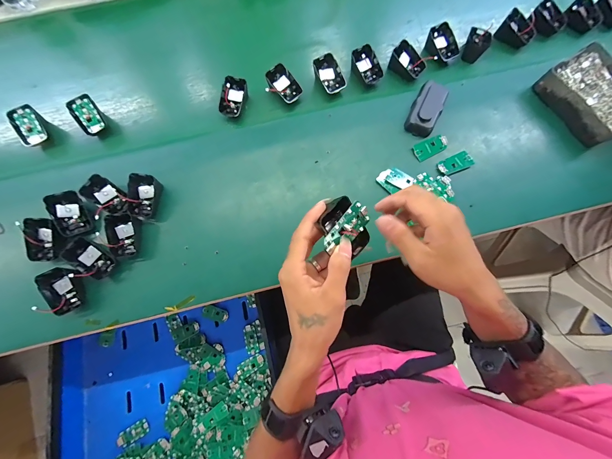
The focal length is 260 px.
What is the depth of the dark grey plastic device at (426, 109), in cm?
47.7
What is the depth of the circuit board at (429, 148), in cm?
47.2
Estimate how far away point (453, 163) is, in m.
0.464
